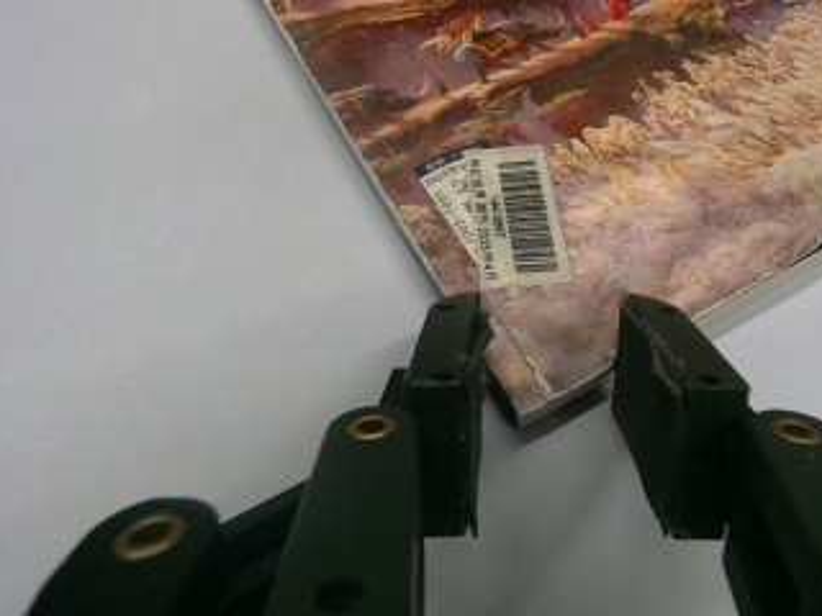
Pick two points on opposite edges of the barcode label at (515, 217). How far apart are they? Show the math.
Real size ≈ 1.8 cm
Edges: (477, 221), (556, 213)
Size in pixels = √((556 - 477)² + (221 - 213)²) = 79 px
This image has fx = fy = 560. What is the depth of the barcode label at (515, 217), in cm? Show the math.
Distance = focal length · real size / size in pixels = 560 · 1.8 / 79 = 12.8 cm
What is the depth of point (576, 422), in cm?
10.9
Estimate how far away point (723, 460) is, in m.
0.069
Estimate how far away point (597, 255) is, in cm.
10.9
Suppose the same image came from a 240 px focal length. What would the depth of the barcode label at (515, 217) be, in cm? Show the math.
Distance = focal length · real size / size in pixels = 240 · 1.8 / 79 = 5.5 cm
